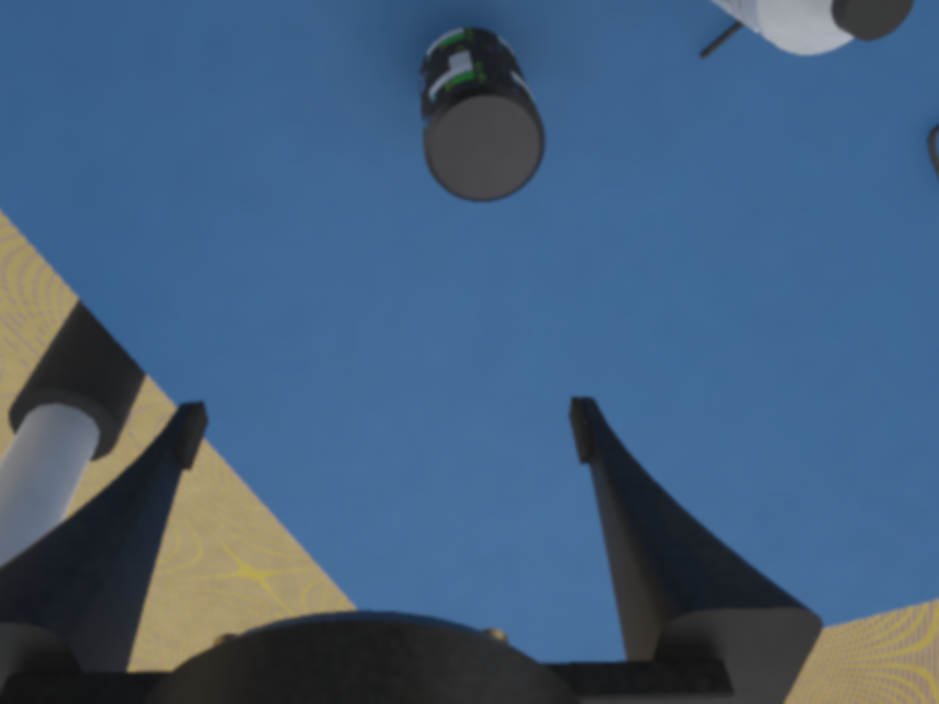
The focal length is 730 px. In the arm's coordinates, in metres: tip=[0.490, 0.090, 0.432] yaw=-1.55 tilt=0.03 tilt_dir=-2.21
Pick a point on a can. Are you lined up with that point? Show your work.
Can: pixel (478, 118)
Going straight down, the gripper lands at: (397, 8)
Offset right in the picture ~ 0.041 m
Offset up in the picture ~ -0.027 m
Picture right, in the arm's axes = (cos(yaw), sin(yaw)) = (cos(-1.55), sin(-1.55)) = (0.021, -1.000)
Picture up, in the arm's axes = (-sin(yaw), cos(yaw)) = (1.000, 0.021)
Move = offset right * picture right + offset up * picture up = 0.041 * (0.021, -1.000) + (-0.027) * (1.000, 0.021) = (-0.026, -0.042) m
Goal = tip + move = (0.490, 0.090) + (-0.026, -0.042) = (0.464, 0.048) m
Length of the move = sqrt((-0.026)**2 + (-0.042)**2) = 0.049 m
Lined up (within 0.02 m)? 0.049 >= 0.02, so no
